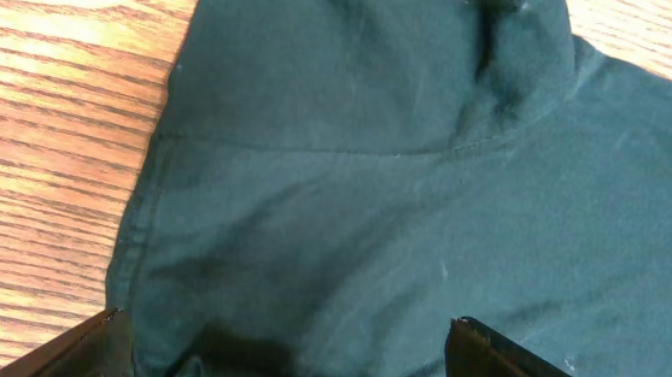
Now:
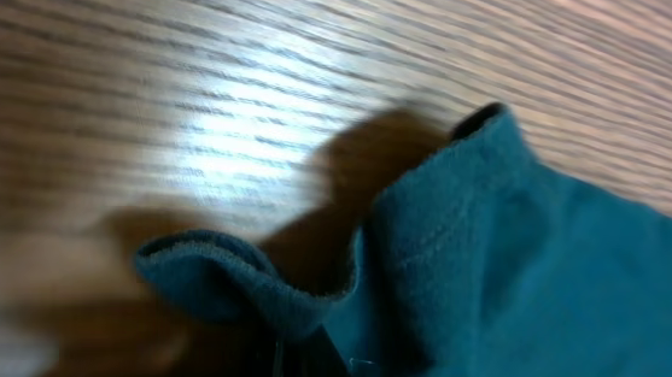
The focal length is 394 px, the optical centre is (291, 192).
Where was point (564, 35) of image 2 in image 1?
out of view
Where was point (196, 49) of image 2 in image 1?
out of view
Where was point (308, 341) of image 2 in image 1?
on the gripper
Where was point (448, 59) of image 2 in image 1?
out of view
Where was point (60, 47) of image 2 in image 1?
out of view
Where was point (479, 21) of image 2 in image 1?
out of view
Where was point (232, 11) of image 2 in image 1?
out of view
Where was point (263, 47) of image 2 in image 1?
out of view
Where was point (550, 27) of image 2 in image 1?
out of view
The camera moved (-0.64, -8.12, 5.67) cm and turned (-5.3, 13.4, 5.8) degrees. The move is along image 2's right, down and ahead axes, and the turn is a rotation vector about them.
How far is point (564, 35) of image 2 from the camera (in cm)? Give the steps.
In image 1: out of view, so can't triangulate
Depth ≈ 12.7 cm
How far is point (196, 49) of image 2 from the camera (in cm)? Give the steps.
In image 1: out of view, so can't triangulate
Depth ≈ 8.9 cm
